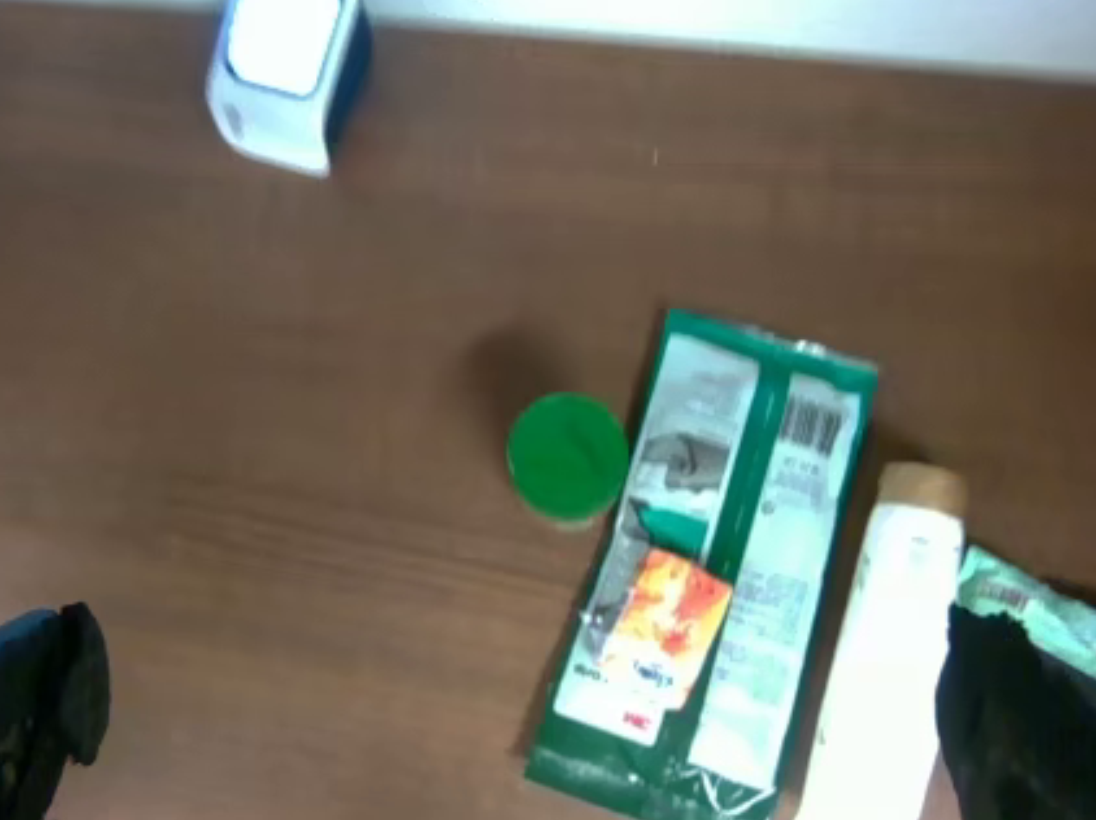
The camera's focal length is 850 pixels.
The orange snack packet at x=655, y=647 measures 0.052 meters across.
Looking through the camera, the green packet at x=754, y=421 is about 0.523 meters away.
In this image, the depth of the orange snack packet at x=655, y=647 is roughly 0.474 meters.
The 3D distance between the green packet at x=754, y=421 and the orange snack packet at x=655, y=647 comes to 0.150 meters.
